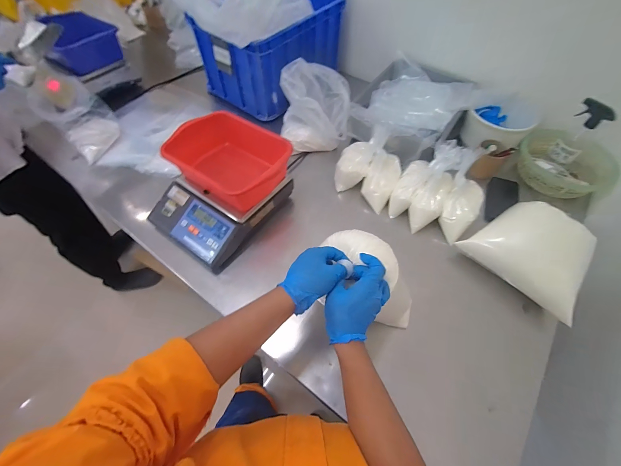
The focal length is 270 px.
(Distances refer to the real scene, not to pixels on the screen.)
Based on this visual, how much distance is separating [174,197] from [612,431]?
47.04 inches

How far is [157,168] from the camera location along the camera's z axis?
0.88 m

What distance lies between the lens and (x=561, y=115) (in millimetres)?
805

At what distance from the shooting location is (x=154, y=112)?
1.04m

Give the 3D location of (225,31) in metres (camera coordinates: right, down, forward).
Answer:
(-0.236, -0.559, 0.759)

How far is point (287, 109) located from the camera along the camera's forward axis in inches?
40.12

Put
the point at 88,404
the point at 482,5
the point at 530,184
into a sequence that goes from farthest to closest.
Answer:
the point at 482,5 → the point at 530,184 → the point at 88,404

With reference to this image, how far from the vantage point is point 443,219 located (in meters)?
0.74

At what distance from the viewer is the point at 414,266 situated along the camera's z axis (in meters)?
0.72

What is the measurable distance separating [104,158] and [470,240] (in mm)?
1129

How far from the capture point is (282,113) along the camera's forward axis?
1.03 meters

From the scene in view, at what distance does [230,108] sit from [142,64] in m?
0.83

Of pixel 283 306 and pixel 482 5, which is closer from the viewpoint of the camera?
pixel 283 306

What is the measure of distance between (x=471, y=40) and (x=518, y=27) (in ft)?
0.52

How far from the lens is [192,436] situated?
340mm

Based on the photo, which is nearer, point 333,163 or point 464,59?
point 333,163

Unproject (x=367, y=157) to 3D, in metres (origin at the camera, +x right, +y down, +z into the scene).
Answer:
(0.167, -0.223, 0.805)

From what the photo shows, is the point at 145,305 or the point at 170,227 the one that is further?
the point at 145,305

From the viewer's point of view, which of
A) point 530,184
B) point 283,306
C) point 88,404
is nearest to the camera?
point 88,404

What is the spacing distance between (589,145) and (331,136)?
834 millimetres

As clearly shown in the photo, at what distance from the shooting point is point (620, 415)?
0.64m

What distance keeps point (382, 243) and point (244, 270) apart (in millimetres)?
357

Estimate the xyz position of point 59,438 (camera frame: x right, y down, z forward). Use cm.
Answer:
(-20.9, 17.1, 22.8)
